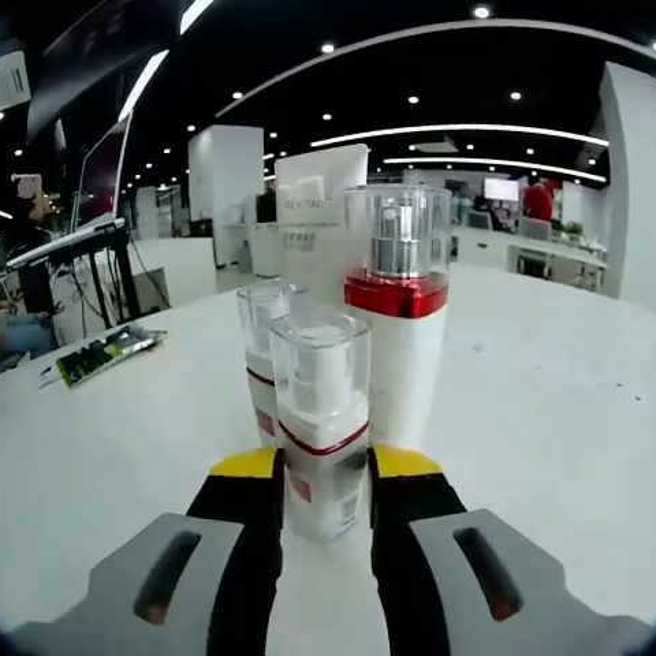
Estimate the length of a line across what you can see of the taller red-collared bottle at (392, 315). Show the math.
Real size ~ 3.6 cm
Edges: (352, 315), (444, 317)
Size in the image = sqrt((444 - 352)**2 + (317 - 315)**2) = 92 px
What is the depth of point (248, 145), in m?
3.851
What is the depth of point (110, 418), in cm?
20.1
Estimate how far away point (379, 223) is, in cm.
10.6
